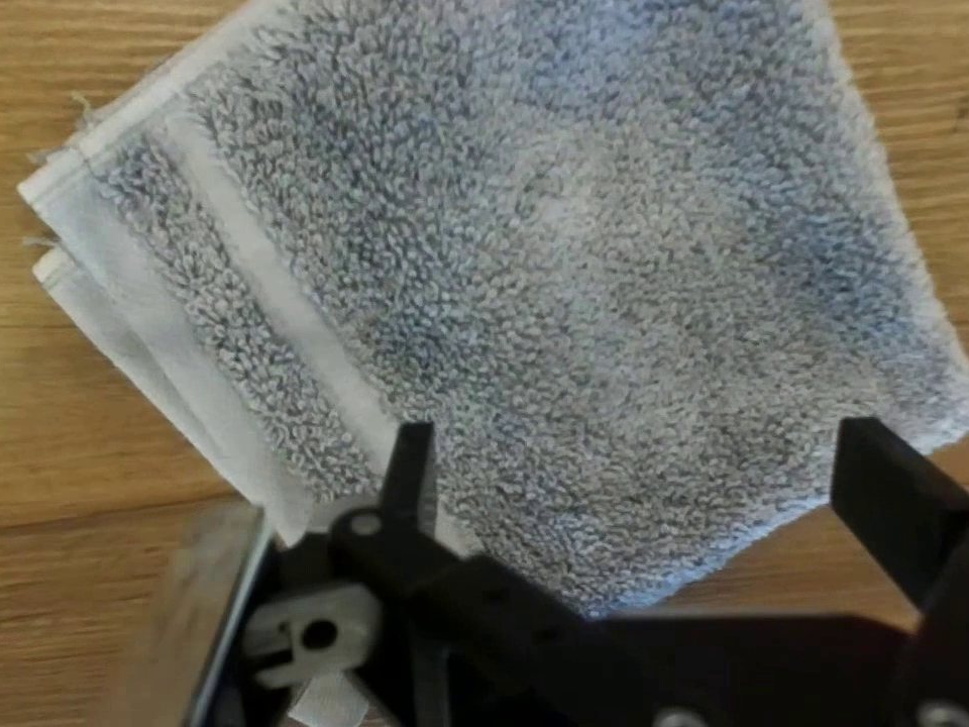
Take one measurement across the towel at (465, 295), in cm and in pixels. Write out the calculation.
Real size ≈ 19.3 cm
Edge pixels: (172, 418), (872, 126)
Size in the image = √((872 - 172)² + (418 - 126)²) = 758 px
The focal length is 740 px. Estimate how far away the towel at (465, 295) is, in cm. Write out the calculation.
Distance = focal length · real size / size in the image = 740 · 19.3 / 758 = 18.8 cm
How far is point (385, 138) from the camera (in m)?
0.175
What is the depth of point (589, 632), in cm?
8.4
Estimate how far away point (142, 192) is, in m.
0.175
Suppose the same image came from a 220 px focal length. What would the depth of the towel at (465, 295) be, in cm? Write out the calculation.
Distance = focal length · real size / size in the image = 220 · 19.3 / 758 = 5.6 cm
